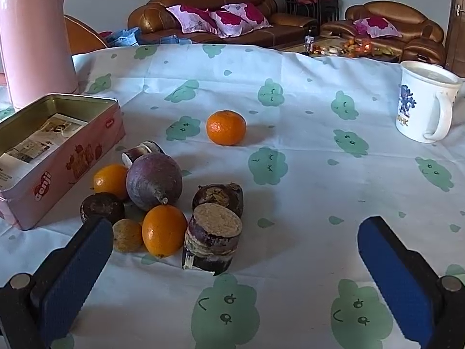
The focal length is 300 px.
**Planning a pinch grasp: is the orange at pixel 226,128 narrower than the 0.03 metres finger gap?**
No

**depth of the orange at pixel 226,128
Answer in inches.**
It's about 13.5 inches away.

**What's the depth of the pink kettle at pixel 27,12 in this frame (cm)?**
Roughly 36.5 centimetres from the viewpoint.

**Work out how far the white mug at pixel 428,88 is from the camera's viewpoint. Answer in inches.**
About 12.8 inches.

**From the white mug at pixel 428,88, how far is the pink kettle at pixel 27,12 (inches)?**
Just about 23.8 inches.

